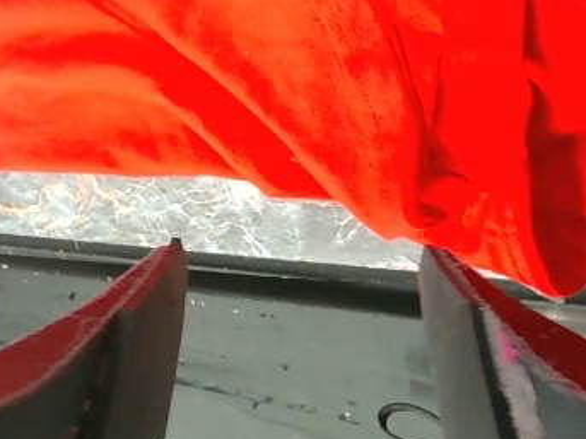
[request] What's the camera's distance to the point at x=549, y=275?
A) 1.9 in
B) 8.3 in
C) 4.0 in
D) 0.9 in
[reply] B)
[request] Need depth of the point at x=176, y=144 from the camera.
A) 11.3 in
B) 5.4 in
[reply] A)
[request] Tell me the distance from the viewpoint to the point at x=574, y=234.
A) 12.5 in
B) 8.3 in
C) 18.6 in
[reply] B)
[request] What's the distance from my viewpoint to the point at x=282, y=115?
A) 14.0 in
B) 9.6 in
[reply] B)
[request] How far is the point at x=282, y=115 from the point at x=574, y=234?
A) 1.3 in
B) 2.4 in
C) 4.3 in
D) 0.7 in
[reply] C)
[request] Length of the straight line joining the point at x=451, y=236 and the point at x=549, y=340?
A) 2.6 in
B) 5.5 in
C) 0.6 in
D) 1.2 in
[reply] B)
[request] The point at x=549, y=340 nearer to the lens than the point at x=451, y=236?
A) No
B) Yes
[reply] B)
